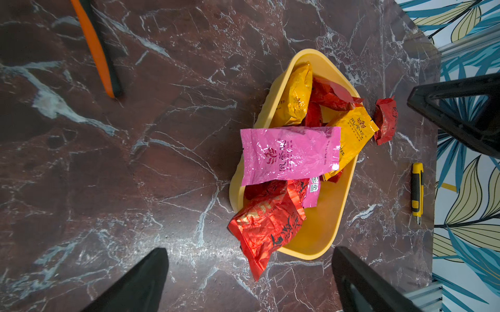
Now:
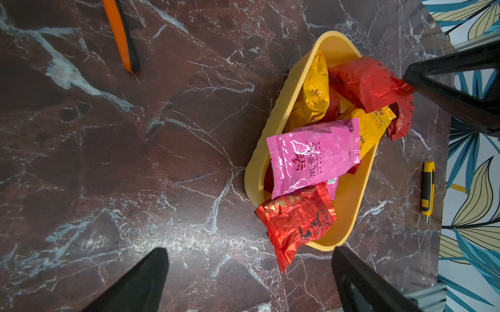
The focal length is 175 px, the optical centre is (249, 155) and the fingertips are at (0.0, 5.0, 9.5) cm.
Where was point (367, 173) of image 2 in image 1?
[349, 180]
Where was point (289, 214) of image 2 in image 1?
[261, 224]
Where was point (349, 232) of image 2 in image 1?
[333, 237]
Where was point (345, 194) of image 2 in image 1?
[328, 201]
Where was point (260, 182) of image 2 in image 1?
[240, 190]
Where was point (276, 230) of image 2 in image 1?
[249, 241]
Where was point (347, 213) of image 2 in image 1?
[331, 218]
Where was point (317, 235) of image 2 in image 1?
[288, 239]
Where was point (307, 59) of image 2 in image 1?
[285, 73]
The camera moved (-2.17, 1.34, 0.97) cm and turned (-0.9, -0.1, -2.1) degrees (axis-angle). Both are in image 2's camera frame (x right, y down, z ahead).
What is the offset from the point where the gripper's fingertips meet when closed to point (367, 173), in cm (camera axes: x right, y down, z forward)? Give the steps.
Same point in image 1: (349, 180)
Lens distortion: small
Without the rotation = (349, 180) rotated by (0.9, 0.1, 2.1) degrees = (348, 181)
Disparity in x = 348 - 367 = -19 px
Pixels from centre = 348 - 249 = 99 px
Depth = (focal length * move right - pixels from centre * move ahead) / disparity = (175 * (-2.17) - 99 * 0.97) / (-19) = (-379.75 - 96.03) / (-19) = -475.78 / (-19) = 25.0 cm
Right of the camera ~ 16.8 cm
Down from the camera ~ 2.4 cm
Offset = (right, down, depth) - fingertips = (16.8, 2.4, 25.0) - (0.0, 5.0, 9.5) = (16.8, -2.6, 15.5) cm
Is that point where the fingertips would close? no
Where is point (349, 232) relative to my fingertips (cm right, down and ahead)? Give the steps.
Same point in image 1: (333, 237)
Lens distortion: small
Without the rotation = (333, 237) rotated by (0.9, 0.1, 2.1) degrees = (330, 237)
Disparity in x = 330 - 349 = -19 px
Pixels from centre = 330 - 249 = 81 px
Depth = (focal length * move right - pixels from centre * move ahead) / disparity = (175 * (-2.17) - 81 * 0.97) / (-19) = (-379.75 - 78.57) / (-19) = -458.32 / (-19) = 24.1 cm
Right of the camera ~ 13.7 cm
Down from the camera ~ 10.0 cm
Offset = (right, down, depth) - fingertips = (13.7, 10.0, 24.1) - (0.0, 5.0, 9.5) = (13.7, 5.0, 14.6) cm
Is that point where the fingertips would close? no
